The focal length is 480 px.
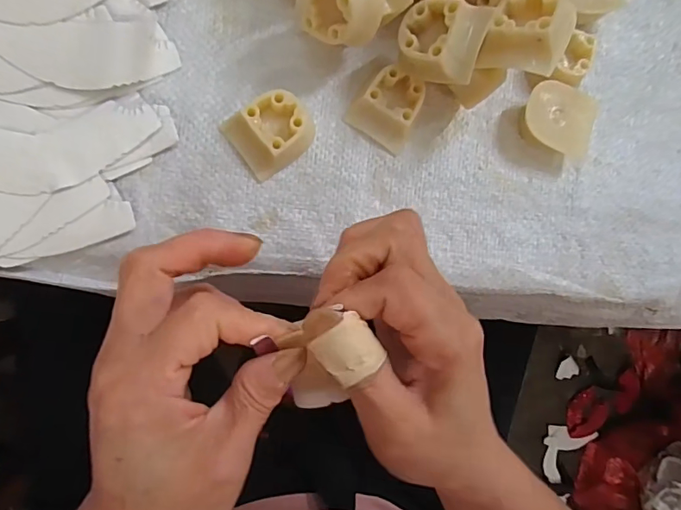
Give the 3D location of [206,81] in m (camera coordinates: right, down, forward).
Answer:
(-0.074, -0.095, 0.267)

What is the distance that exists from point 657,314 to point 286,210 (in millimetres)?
253

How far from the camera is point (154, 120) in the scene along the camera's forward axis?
251mm

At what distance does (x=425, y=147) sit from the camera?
291 mm

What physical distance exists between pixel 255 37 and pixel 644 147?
0.827ft

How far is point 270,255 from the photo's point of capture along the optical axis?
0.871 ft

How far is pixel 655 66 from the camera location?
0.33 meters

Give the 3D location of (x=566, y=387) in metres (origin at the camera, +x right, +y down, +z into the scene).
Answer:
(0.502, 0.297, 1.084)

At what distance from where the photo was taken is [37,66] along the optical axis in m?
0.23

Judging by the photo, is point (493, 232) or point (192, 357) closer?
point (192, 357)

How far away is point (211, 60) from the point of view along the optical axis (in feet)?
0.88

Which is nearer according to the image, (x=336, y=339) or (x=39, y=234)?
(x=336, y=339)

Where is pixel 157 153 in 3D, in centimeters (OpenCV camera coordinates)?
(-9.8, -5.4, 25.3)

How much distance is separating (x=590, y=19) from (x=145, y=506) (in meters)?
0.36

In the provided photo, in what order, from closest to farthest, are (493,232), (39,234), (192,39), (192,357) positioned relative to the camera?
(192,357), (39,234), (192,39), (493,232)

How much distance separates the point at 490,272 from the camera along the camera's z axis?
0.29 metres

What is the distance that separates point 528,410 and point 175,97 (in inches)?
41.80

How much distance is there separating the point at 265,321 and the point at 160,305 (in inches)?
1.60

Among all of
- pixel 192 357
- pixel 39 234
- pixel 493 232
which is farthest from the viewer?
pixel 493 232

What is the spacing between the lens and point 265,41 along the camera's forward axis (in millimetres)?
276

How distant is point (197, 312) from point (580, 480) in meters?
1.18

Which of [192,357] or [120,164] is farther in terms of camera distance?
[120,164]

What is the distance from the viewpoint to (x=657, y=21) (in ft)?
1.08
